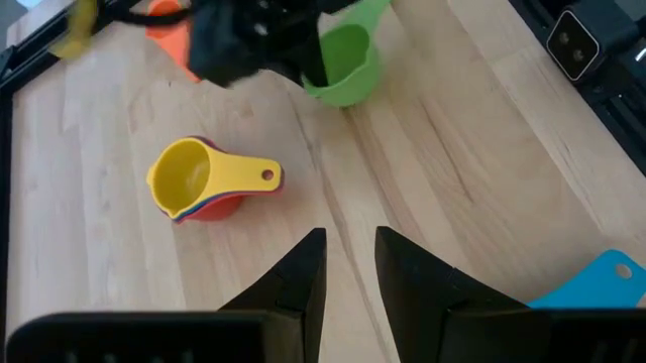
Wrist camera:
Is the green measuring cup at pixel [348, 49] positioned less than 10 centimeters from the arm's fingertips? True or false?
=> False.
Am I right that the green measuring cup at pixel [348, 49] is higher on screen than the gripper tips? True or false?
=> True.
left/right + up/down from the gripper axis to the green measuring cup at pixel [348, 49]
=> 1.1 centimeters to the right / 7.0 centimeters up.
